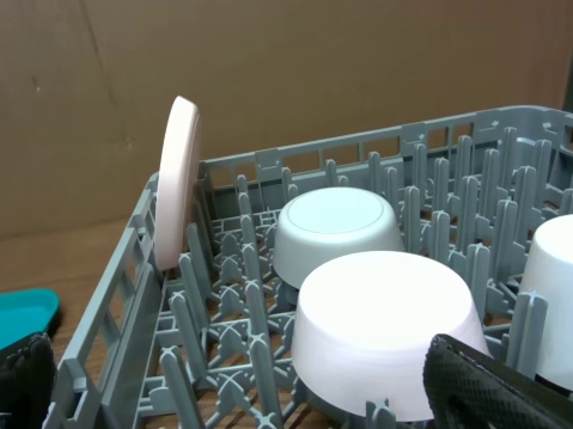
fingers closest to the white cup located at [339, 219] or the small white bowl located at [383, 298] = The small white bowl.
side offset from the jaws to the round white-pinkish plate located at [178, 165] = Left: 53 millimeters.
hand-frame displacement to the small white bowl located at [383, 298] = Right: 83 millimeters, down: 67 millimeters and forward: 112 millimeters.
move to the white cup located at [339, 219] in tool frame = Right: 81 millimeters, down: 65 millimeters and forward: 214 millimeters.
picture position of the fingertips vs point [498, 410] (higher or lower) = Higher.
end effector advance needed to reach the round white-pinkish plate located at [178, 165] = 247 millimeters.
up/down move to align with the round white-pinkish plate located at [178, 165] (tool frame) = Down: 31 millimeters.
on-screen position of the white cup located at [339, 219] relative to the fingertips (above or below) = Above.
